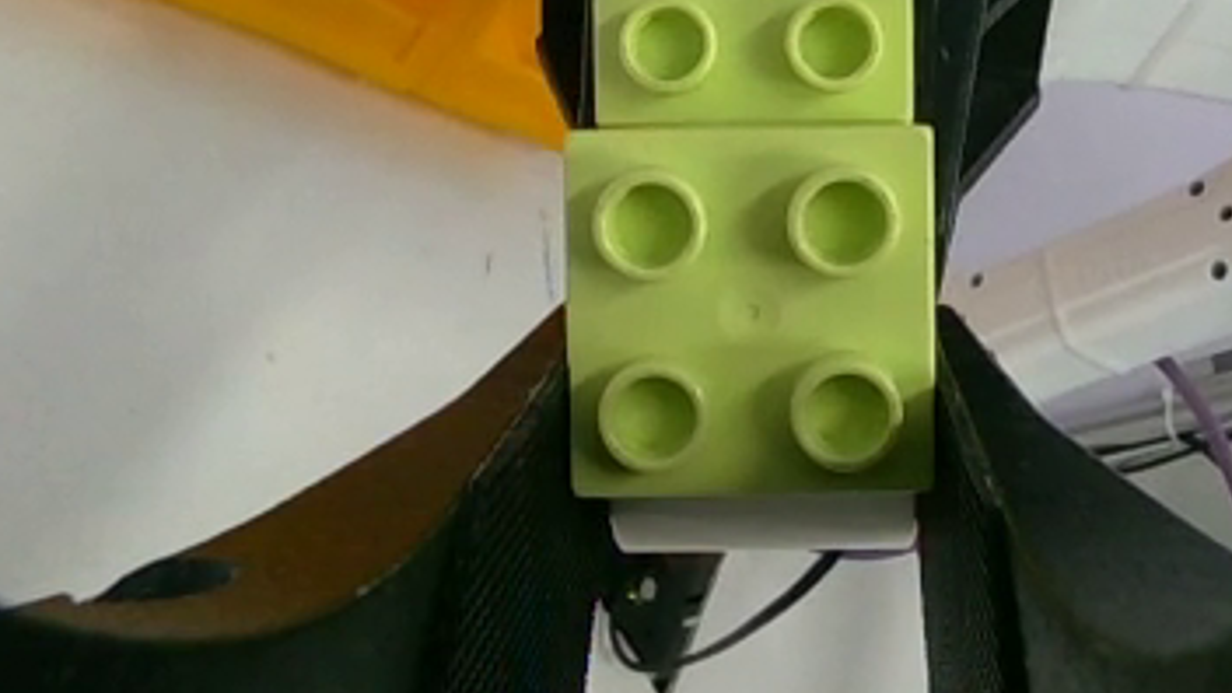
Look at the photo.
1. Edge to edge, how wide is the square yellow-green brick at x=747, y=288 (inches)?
1.3
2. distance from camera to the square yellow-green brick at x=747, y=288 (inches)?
4.8
